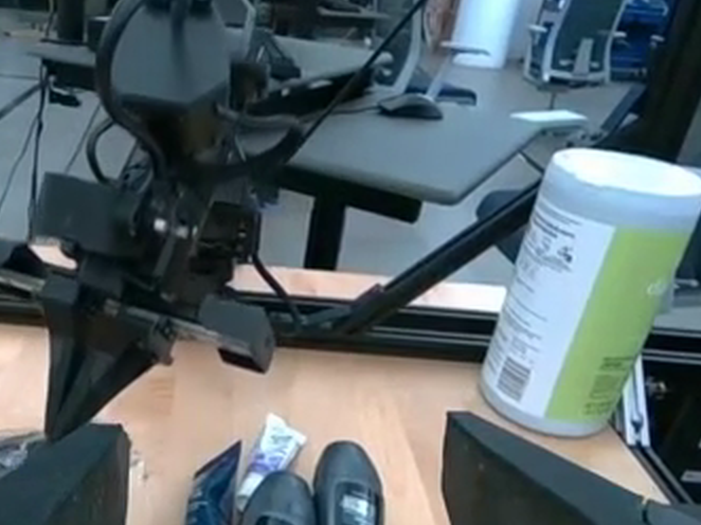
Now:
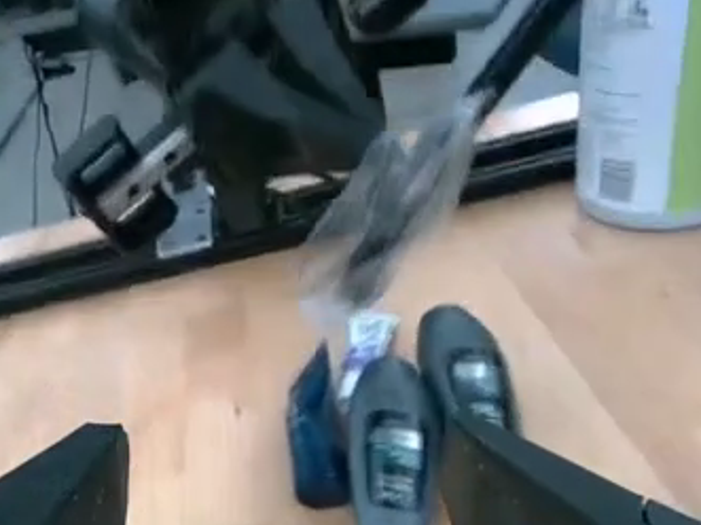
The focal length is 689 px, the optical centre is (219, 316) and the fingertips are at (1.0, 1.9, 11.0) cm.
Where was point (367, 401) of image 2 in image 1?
[262, 504]
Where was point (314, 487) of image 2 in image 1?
out of view
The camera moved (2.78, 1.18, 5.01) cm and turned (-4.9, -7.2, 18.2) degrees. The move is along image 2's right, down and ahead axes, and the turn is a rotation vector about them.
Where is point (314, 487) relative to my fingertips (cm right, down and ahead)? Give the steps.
Match in image 1: out of view, so can't triangulate
Depth ~ 35.1 cm
Right of the camera = (x - centre x) * depth / focal length = (314 - 219) * 35.1 / 689 = 4.8 cm
Down from the camera = (y - centre y) * depth / focal length = (487 - 316) * 35.1 / 689 = 8.7 cm
From the fingertips = (right, down, depth) - fingertips = (4.8, 8.7, 35.1) - (1.0, 1.9, 11.0) = (3.8, 6.8, 24.1) cm
If I closed now, would that point be between the fingertips? no
